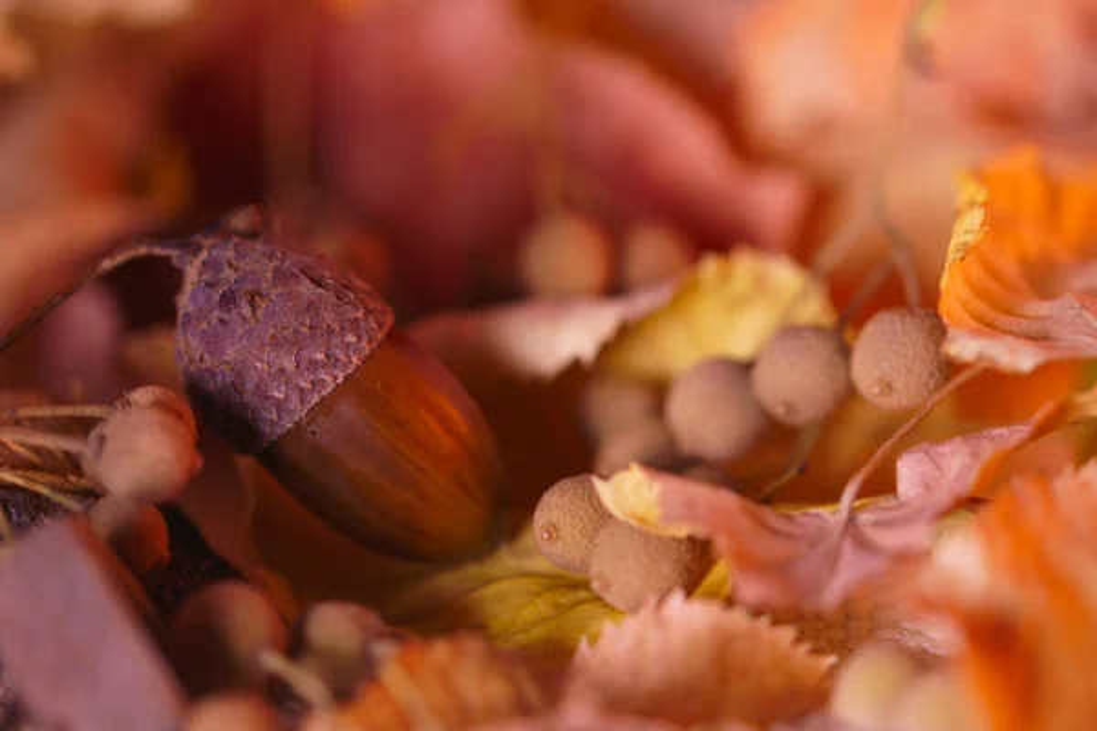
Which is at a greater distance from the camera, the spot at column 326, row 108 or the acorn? the spot at column 326, row 108
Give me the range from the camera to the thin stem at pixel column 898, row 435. 11.8 centimetres
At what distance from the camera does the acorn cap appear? 12.0 centimetres
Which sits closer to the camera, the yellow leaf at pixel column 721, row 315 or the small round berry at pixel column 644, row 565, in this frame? the small round berry
